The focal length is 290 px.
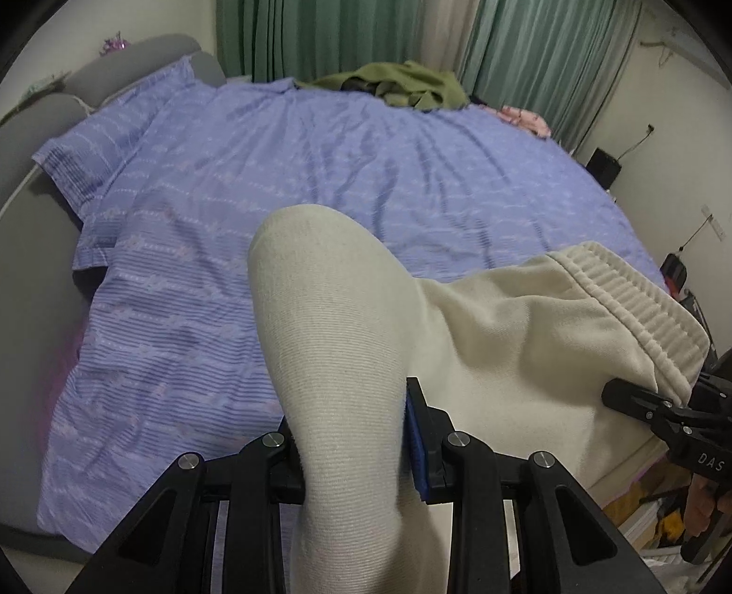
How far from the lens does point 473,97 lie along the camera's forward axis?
4.867 ft

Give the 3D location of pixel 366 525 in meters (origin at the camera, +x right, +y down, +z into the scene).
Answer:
(0.000, 0.069, 0.067)

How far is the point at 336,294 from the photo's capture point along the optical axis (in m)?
0.104

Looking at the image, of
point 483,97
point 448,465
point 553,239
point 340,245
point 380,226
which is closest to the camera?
point 448,465

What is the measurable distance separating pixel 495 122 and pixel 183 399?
154.7 cm

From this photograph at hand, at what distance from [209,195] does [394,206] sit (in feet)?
1.132

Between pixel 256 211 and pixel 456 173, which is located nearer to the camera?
pixel 256 211

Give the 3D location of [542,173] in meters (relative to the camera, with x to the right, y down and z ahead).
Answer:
(0.639, -0.457, 0.838)

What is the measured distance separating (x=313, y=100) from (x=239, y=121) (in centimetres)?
54.6

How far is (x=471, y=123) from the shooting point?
98.4cm

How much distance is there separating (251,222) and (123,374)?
0.307 m

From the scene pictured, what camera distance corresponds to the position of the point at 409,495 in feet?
0.290

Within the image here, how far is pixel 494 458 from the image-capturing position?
6.6cm

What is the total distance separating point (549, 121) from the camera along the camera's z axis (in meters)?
1.907

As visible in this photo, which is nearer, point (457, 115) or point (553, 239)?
point (553, 239)

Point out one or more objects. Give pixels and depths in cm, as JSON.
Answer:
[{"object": "pink cloth", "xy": [524, 119], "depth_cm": 121.0}, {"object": "purple striped bed", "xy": [284, 172], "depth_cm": 52.2}, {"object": "olive green garment", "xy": [397, 83], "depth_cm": 99.2}]

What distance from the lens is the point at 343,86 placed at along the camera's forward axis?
3.462 ft

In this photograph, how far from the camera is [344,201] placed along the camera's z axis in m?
0.538
